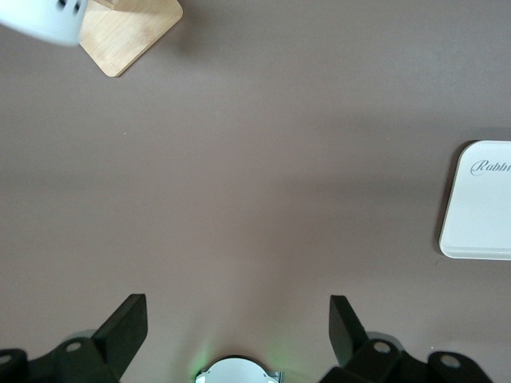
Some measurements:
How far does the camera sit from the cup at pixel <40, 17>?
[A] 4.4 inches
[B] 9.4 inches
[B]
Does the cup at pixel <40, 17> lie left or right of the jaws?
[A] right
[B] left
[B]
In the wrist-mounted camera's frame, is an up or a down shift needed to point at the cup at pixel <40, 17>?
[A] up
[B] down
[A]
